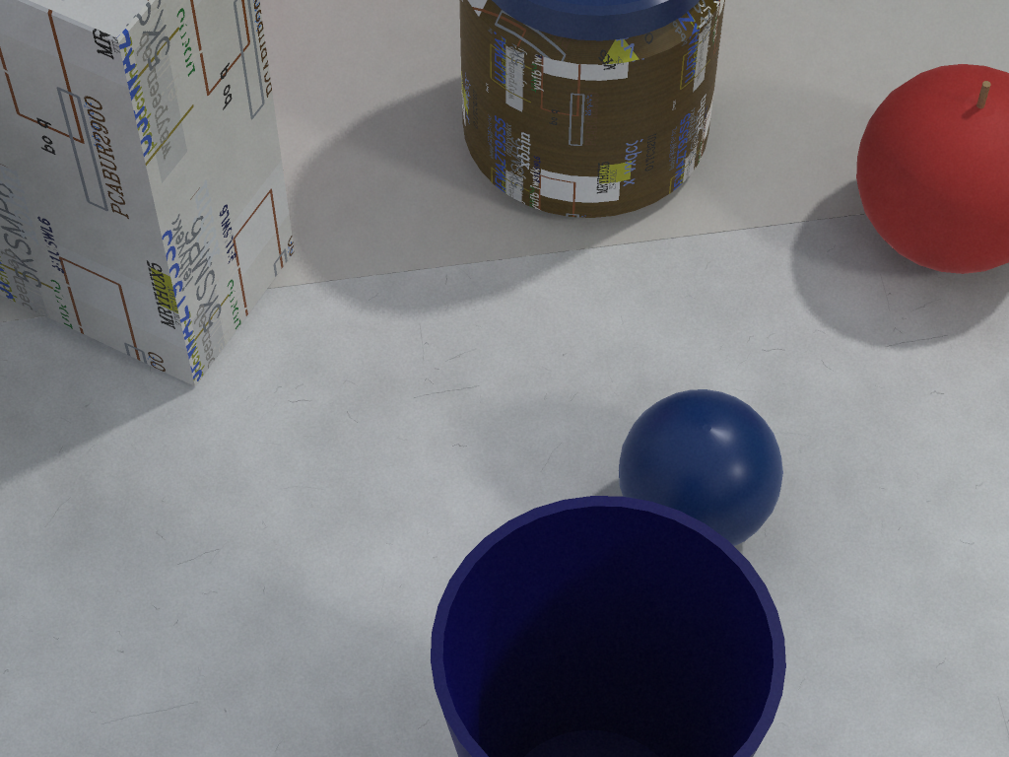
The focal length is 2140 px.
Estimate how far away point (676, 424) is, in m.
0.620
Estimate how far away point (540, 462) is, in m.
0.668
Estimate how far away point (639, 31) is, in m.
0.645
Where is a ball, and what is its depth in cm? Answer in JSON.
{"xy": [705, 461], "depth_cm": 61.3}
